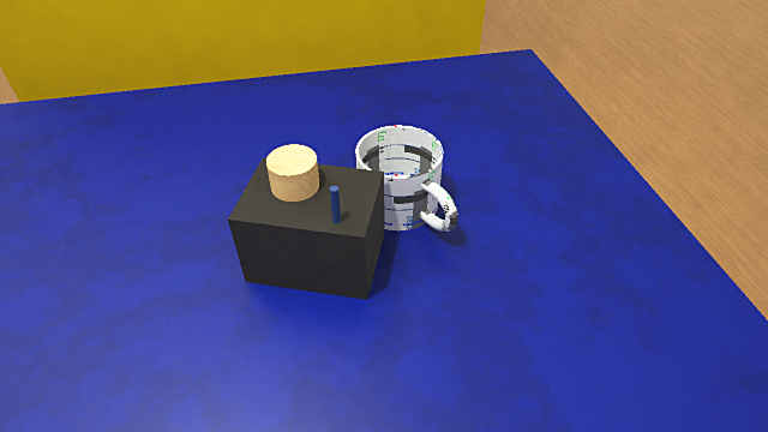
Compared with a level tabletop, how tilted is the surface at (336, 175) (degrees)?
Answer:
0 deg
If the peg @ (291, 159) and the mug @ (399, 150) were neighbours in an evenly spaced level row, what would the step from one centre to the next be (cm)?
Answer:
10 centimetres
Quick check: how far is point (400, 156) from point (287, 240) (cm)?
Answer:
16 centimetres
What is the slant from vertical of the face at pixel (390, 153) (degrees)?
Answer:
0 deg
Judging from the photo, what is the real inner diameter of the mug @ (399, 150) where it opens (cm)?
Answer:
7 centimetres
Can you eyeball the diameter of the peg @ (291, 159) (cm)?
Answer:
4 centimetres
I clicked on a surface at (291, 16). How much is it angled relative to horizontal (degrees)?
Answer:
90 deg
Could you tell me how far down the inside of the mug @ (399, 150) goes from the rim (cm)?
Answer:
5 centimetres
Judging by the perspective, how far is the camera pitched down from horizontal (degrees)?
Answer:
44 deg
